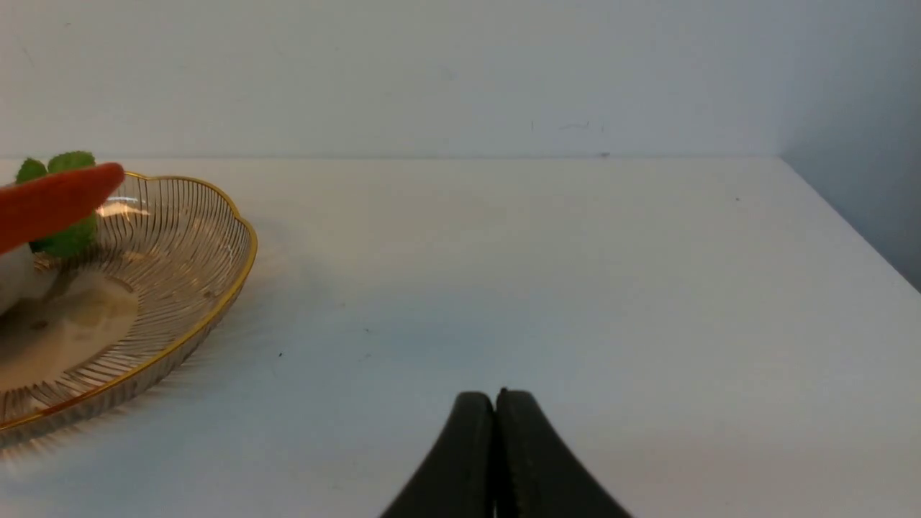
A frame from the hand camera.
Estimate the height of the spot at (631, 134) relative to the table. 1.9 cm
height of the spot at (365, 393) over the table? 0.0 cm
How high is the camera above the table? 23.7 cm
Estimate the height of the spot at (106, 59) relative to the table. 8.7 cm
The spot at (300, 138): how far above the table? 1.8 cm
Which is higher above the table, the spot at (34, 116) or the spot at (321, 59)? the spot at (321, 59)
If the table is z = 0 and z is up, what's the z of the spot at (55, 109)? 4.6 cm
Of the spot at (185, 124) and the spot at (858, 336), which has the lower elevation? the spot at (858, 336)
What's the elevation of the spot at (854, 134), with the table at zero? 1.7 cm
